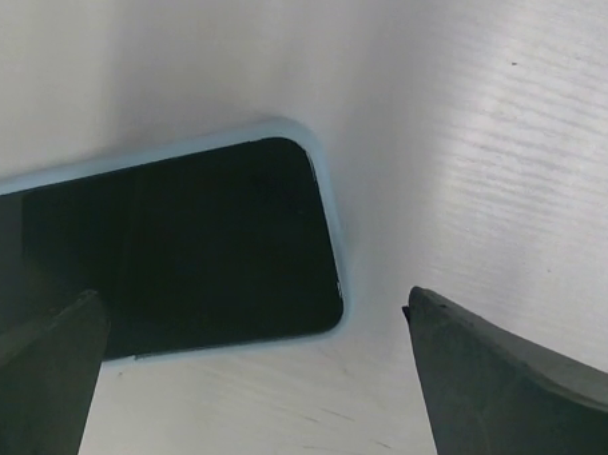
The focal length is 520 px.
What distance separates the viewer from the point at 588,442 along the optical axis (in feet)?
0.234

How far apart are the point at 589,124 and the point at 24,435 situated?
6.32 inches

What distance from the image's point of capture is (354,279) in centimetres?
17.6

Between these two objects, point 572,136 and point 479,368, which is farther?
point 572,136

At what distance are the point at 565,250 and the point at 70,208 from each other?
0.158 m

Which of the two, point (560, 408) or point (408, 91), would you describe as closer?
point (560, 408)

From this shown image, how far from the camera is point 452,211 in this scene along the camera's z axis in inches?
6.49

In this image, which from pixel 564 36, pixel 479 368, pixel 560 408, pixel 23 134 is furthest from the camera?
pixel 23 134

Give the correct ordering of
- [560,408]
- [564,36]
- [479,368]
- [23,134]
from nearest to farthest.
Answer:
[560,408], [479,368], [564,36], [23,134]

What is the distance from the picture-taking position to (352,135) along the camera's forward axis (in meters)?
0.159

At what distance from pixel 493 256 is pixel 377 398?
6.8 centimetres

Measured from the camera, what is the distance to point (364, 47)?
0.490ft

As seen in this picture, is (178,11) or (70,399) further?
(178,11)

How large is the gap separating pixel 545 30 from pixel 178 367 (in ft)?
0.537

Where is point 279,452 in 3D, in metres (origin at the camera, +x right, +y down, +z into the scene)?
(-0.010, 0.091, 0.208)

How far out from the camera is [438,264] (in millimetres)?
172

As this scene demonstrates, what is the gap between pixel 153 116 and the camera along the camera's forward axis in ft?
0.529

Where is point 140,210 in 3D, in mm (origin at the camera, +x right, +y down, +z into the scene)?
(-52, -6, 163)

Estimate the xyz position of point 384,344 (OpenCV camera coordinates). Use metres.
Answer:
(0.028, 0.041, 0.185)

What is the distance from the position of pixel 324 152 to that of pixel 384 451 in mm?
120

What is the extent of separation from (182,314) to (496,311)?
10.5 cm

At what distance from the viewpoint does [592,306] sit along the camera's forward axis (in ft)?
0.567

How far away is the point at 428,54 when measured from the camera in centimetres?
14.9
